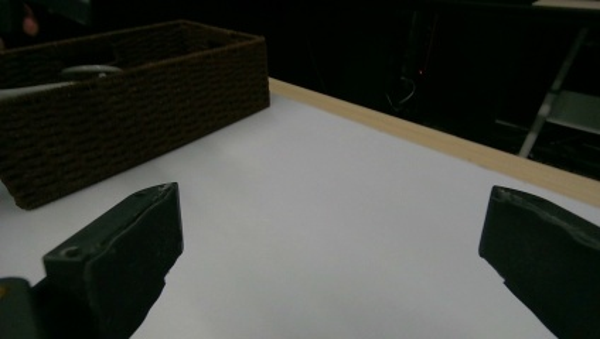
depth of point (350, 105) Somewhere near 0.599 metres.
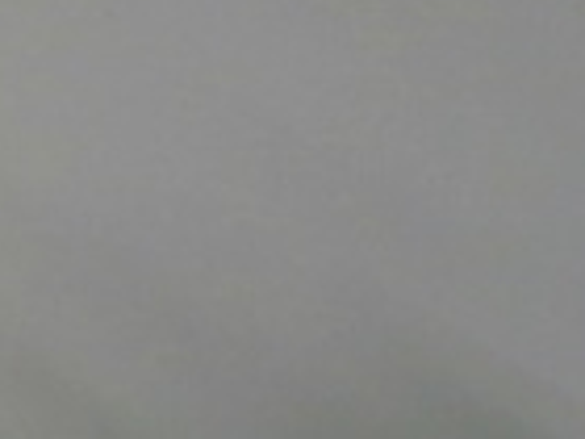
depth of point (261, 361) Somewhere near 0.203 metres.
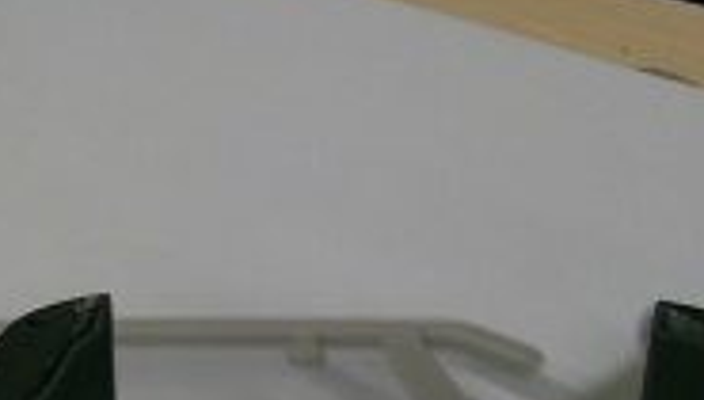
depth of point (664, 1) Somewhere near 0.415 metres.
